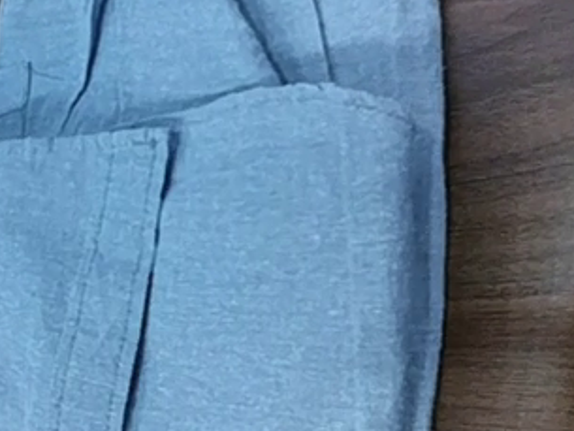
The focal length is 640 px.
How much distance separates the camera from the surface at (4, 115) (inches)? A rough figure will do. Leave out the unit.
12
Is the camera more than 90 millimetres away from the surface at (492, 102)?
Yes
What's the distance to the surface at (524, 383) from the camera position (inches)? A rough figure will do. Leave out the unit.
6
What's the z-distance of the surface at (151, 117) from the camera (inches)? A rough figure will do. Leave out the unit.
10
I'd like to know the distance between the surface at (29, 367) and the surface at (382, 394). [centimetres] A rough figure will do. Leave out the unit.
15
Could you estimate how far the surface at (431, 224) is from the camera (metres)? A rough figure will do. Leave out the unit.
0.18
